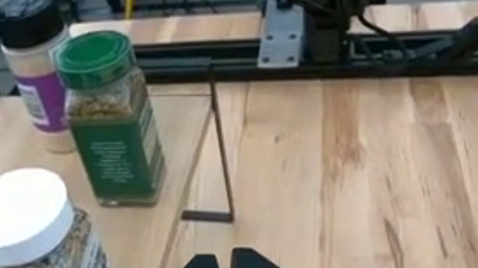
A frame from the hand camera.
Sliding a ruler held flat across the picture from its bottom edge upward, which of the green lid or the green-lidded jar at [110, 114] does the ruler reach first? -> the green-lidded jar
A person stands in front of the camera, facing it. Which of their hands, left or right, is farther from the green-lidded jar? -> left
